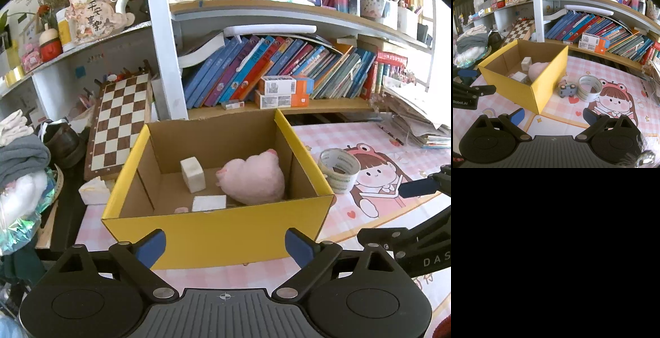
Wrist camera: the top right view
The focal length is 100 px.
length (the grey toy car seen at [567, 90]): 6.0 cm
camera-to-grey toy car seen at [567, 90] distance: 28.5 cm
